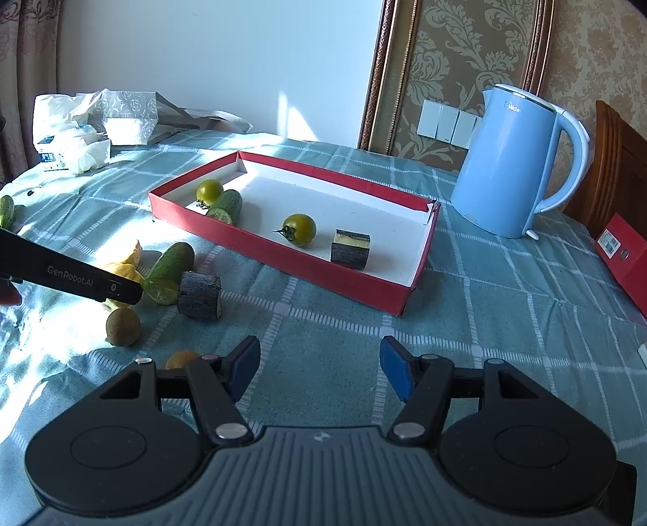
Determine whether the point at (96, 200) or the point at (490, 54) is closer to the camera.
point at (96, 200)
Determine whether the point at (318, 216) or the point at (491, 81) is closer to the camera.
point at (318, 216)
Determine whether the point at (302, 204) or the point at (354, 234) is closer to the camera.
point at (354, 234)
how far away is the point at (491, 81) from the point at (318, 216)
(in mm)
572
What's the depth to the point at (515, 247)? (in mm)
405
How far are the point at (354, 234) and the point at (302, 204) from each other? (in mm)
128
